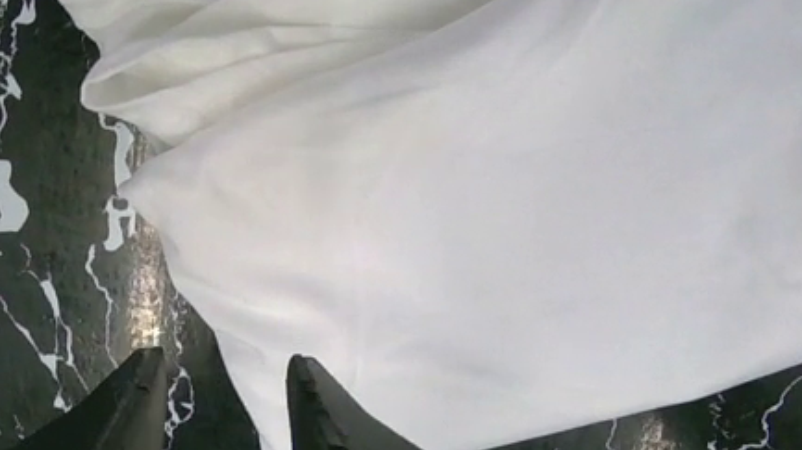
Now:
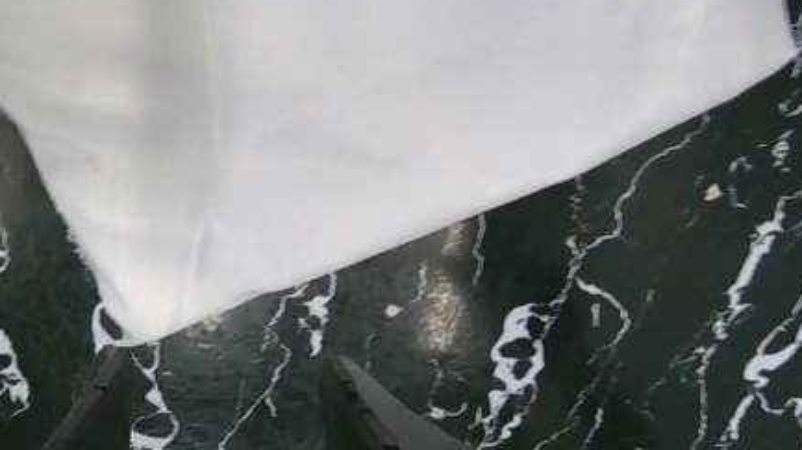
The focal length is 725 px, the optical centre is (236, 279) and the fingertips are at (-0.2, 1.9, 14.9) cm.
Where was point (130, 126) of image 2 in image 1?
[289, 333]
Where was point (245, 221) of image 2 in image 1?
[382, 408]
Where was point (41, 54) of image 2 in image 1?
[227, 279]
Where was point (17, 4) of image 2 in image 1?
[212, 246]
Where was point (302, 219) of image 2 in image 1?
[432, 413]
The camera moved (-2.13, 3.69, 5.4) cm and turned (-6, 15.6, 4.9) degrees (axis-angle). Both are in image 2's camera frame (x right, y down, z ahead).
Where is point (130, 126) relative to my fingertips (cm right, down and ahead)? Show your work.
Same point in image 1: (289, 333)
Lens distortion: small
Without the rotation = (289, 333) rotated by (6, -15.6, -4.9) degrees = (91, 261)
Parallax in y = 261 - 126 = 135 px
Pixels from centre = 261 - 279 = -18 px
Depth = (focal length × move down - pixels from centre × move ahead) / parallax = (725 × 3.69 - (-18) × 5.4) / 135 = (2675.25 - (-97.2)) / 135 = 2772.45 / 135 = 20.5 cm
Right of the camera = (x - centre x) × depth / focal length = (130 - 236) × 20.5 / 725 = -3.0 cm
Down from the camera = (y - centre y) × depth / focal length = (126 - 279) × 20.5 / 725 = -4.3 cm
Offset = (right, down, depth) - fingertips = (-3.0, -4.3, 20.5) - (-0.2, 1.9, 14.9) = (-2.8, -6.2, 5.6) cm
Is that point where the fingertips would close? no
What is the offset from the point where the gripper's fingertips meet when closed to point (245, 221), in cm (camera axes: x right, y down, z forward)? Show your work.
Same point in image 1: (382, 408)
Lens distortion: small
Without the rotation = (382, 408) rotated by (6, -15.6, -4.9) degrees = (189, 325)
Parallax in y = 325 - 221 = 104 px
Pixels from centre = 325 - 279 = 46 px
Depth = (focal length × move down - pixels from centre × move ahead) / parallax = (725 × 3.69 - 46 × 5.4) / 104 = (2675.25 - 248.4) / 104 = 2426.85 / 104 = 23.3 cm
Right of the camera = (x - centre x) × depth / focal length = (245 - 236) × 23.3 / 725 = 0.3 cm
Down from the camera = (y - centre y) × depth / focal length = (221 - 279) × 23.3 / 725 = -1.9 cm
Offset = (right, down, depth) - fingertips = (0.3, -1.9, 23.3) - (-0.2, 1.9, 14.9) = (0.5, -3.8, 8.4) cm
Is that point where the fingertips would close? no
